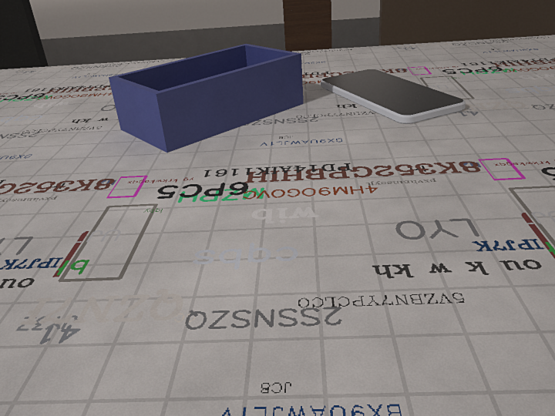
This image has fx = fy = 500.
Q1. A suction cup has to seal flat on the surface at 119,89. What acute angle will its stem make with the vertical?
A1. 90°

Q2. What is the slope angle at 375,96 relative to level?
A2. 0°

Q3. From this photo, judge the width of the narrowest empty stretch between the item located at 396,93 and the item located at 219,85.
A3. 42 mm

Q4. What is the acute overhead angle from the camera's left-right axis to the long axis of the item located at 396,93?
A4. 65°

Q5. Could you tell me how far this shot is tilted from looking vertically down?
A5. 61°

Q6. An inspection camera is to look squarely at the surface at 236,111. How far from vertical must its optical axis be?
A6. 90°

